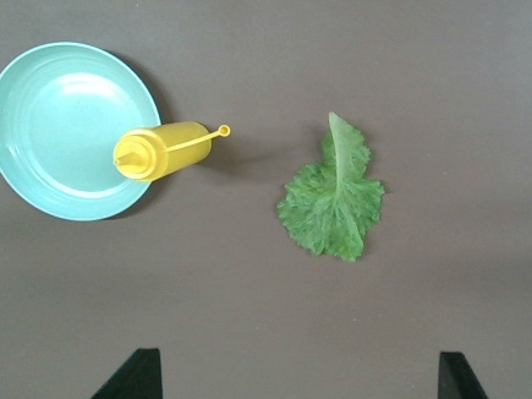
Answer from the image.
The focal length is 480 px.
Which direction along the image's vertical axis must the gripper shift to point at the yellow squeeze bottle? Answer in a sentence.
To point right at the yellow squeeze bottle, the image-frame shift for the gripper is up.
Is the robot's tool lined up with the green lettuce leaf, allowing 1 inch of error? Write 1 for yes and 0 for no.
1
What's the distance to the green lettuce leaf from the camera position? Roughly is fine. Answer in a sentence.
The camera depth at the green lettuce leaf is 21 inches.
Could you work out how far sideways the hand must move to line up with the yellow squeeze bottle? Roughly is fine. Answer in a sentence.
Measured sideways from the fingers, the position of the yellow squeeze bottle is 5 inches left.
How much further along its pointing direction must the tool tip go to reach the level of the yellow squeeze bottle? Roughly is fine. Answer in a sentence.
Along where the gripper points, the separation between its tips and the yellow squeeze bottle is 10 inches.
